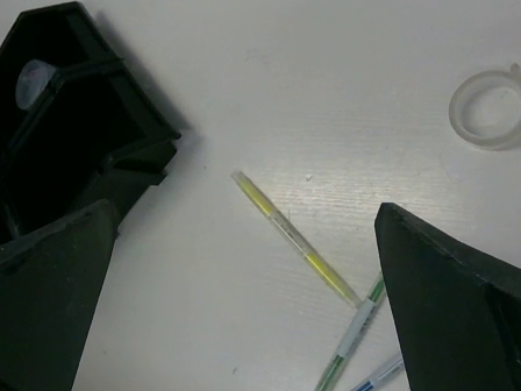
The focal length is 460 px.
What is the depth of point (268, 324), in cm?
37.3
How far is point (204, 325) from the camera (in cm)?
40.5
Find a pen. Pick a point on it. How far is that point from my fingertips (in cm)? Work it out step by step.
Where the fingertips would meet: at (243, 212), depth ≈ 14.9 cm
Pen: at (263, 203), depth ≈ 38.7 cm
Forward = object depth − fingertip depth = 38.7 − 14.9 = 23.8 cm
Right of the fingertips ≈ 0.7 cm
Down from the fingertips ≈ 2.2 cm
Total distance = √(forward² + right² + down²) = √(23.8² + 0.7² + 2.2²) = 23.9 cm
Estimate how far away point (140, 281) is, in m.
0.453
